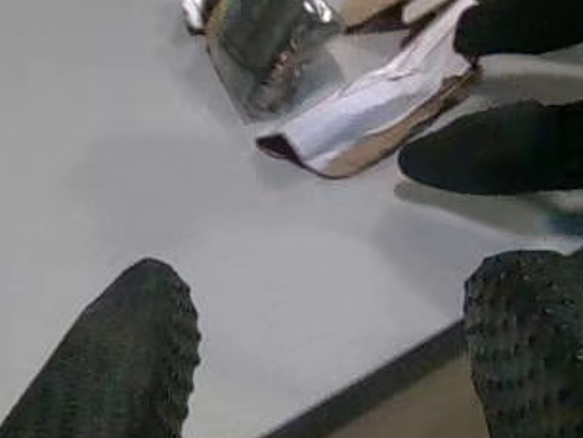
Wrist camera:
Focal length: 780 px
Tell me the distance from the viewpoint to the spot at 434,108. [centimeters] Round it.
29 cm
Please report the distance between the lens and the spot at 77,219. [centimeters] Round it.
27 cm
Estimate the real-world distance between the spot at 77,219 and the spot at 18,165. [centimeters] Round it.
5 cm
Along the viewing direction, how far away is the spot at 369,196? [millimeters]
266 mm
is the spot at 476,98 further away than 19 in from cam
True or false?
false
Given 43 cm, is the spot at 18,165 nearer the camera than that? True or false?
true
